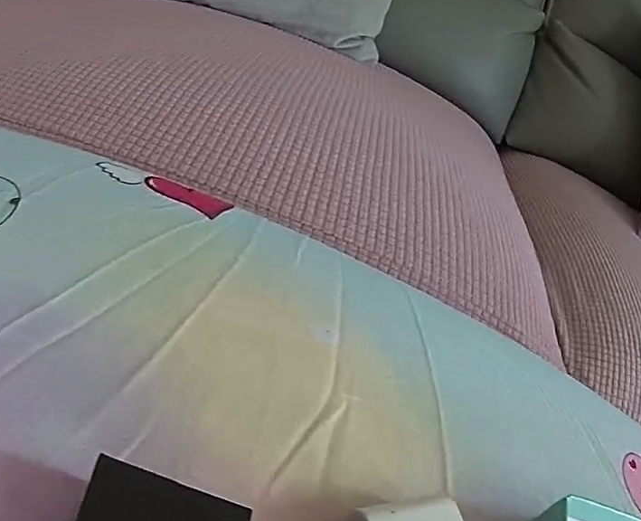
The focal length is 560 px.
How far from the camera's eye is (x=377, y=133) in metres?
0.506

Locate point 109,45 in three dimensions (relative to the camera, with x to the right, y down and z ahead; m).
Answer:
(-0.181, -0.215, 0.479)

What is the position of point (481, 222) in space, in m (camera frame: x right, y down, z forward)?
(0.140, -0.039, 0.472)

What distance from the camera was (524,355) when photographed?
33.0cm

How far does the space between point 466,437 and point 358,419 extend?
0.195 feet

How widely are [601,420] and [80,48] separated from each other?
19.93 inches

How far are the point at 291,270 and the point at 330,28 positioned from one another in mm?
500

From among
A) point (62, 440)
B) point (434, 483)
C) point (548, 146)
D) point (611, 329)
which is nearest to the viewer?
point (62, 440)

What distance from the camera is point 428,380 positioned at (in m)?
0.266

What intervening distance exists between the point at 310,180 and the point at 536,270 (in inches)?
8.96

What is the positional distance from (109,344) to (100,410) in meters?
0.032

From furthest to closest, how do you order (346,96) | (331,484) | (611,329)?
1. (346,96)
2. (611,329)
3. (331,484)

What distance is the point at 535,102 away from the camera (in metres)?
0.837

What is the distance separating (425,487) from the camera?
21.7cm

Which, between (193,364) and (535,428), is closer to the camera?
(193,364)

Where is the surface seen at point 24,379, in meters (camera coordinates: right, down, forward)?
(-0.107, 0.041, 0.179)

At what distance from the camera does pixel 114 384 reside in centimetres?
19.3

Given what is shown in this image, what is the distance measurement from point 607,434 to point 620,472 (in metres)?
0.027

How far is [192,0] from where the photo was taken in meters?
0.657

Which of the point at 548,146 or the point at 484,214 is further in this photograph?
the point at 548,146

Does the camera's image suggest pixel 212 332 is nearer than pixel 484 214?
Yes

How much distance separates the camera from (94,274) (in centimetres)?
23.2

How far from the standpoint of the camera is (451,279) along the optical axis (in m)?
0.386
